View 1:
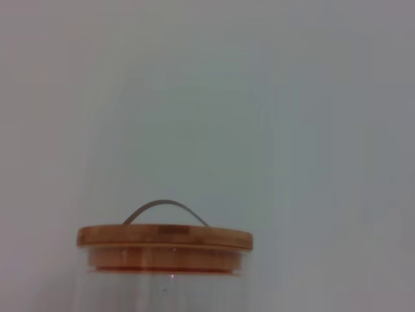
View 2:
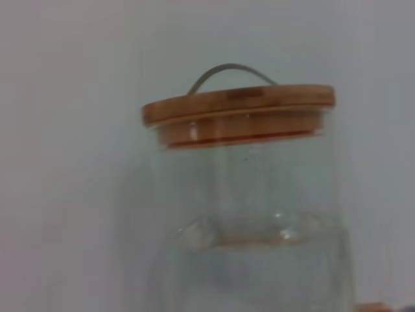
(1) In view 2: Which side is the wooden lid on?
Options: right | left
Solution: right
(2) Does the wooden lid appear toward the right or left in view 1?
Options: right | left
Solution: left
